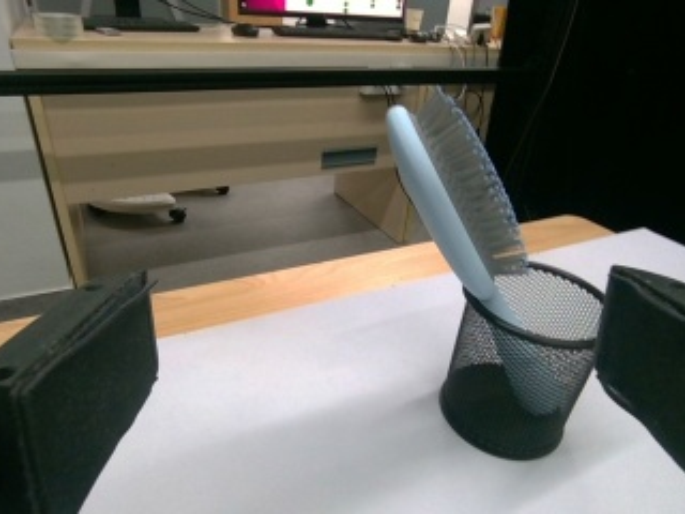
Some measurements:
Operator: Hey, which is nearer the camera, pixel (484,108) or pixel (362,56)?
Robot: pixel (362,56)
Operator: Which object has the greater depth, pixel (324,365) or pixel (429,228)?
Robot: pixel (324,365)
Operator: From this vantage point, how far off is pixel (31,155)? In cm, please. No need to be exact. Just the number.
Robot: 113
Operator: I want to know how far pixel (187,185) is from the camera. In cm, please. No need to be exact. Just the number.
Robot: 140
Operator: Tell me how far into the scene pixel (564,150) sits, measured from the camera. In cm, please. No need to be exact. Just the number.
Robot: 149
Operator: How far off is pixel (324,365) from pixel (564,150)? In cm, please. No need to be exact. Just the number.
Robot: 140
